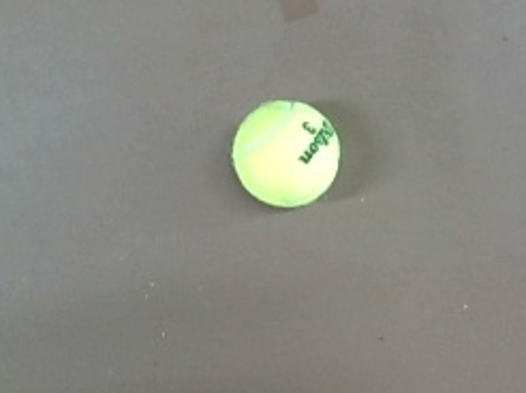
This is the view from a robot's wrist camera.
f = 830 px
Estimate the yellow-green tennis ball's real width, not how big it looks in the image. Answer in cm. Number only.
6.5
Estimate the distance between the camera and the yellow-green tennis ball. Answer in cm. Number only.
50.7
